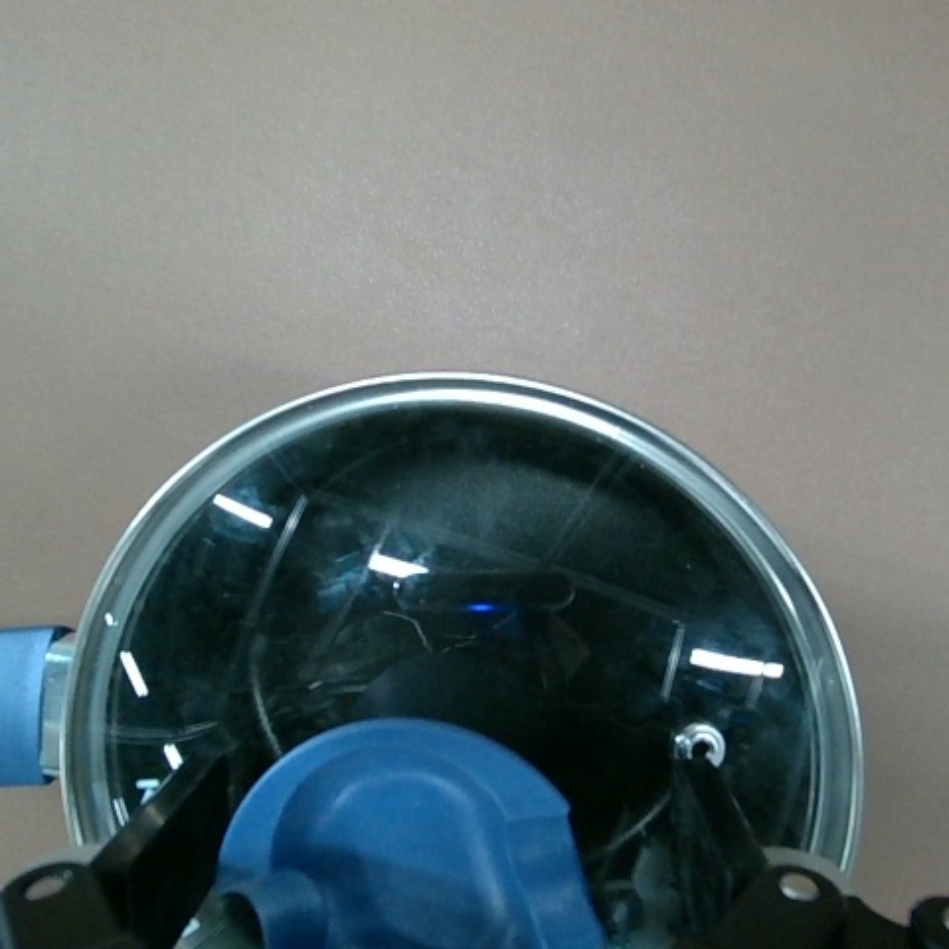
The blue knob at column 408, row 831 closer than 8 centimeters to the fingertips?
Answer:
yes
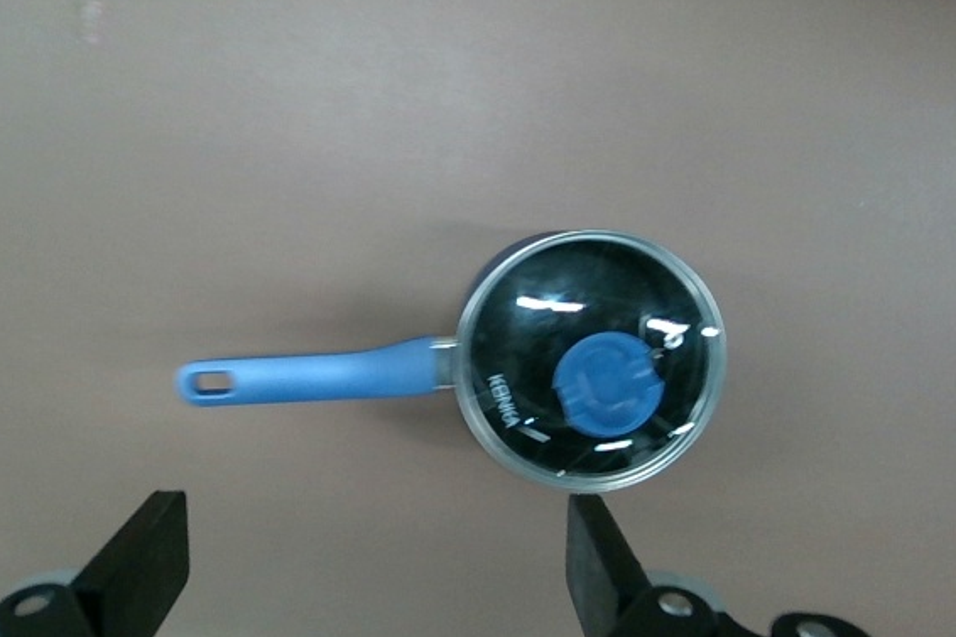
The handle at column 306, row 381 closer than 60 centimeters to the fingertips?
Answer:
yes
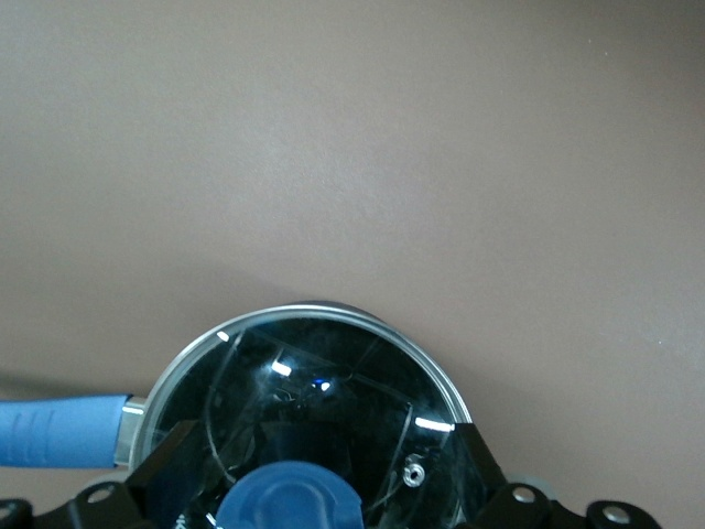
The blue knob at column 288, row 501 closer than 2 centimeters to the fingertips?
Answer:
no
